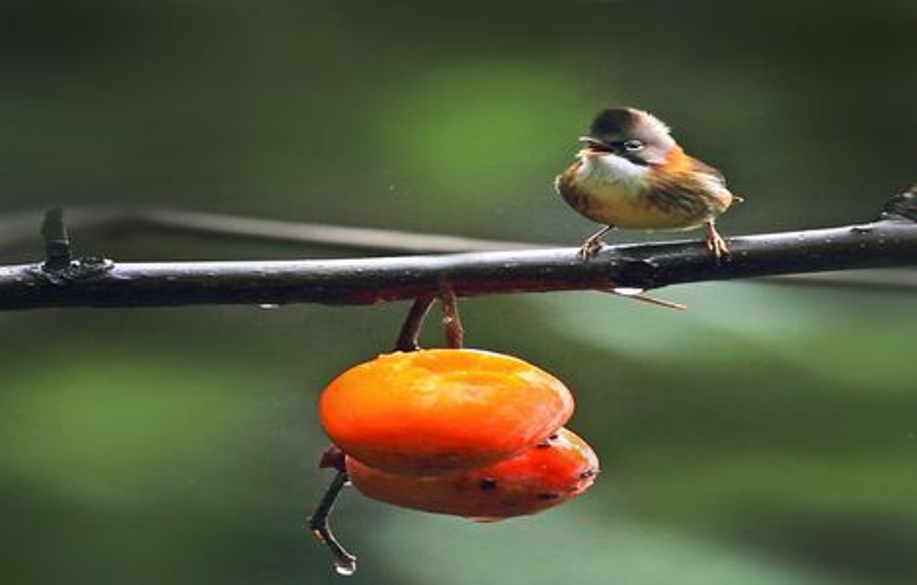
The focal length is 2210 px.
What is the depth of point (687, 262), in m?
0.622
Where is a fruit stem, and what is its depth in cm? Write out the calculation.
Location: (326, 529)
Edges: (334, 476), (342, 574)
Size in the image = sqrt((342 - 334)**2 + (574 - 476)**2) = 98 px
Real size ~ 3.0 cm
Distance from the camera = focal length * real size / size in the image = 2210 * 3.0 / 98 = 67.7 cm
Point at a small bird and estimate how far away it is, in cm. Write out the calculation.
Location: (642, 180)
Edges: (576, 156), (722, 211)
Size in the image = sqrt((722 - 576)**2 + (211 - 156)**2) = 156 px
Real size ~ 4.9 cm
Distance from the camera = focal length * real size / size in the image = 2210 * 4.9 / 156 = 69.4 cm
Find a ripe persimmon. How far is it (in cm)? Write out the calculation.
Location: (441, 410)
Edges: (320, 416), (572, 402)
Size in the image = sqrt((572 - 320)**2 + (416 - 402)**2) = 252 px
Real size ~ 6.9 cm
Distance from the camera = focal length * real size / size in the image = 2210 * 6.9 / 252 = 60.5 cm
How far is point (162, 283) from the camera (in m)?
0.607
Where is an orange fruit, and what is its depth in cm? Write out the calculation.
Location: (490, 482)
Edges: (363, 494), (598, 470)
Size in the image = sqrt((598 - 363)**2 + (494 - 470)**2) = 236 px
Real size ~ 6.7 cm
Distance from the camera = focal length * real size / size in the image = 2210 * 6.7 / 236 = 62.7 cm
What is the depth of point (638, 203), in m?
0.691
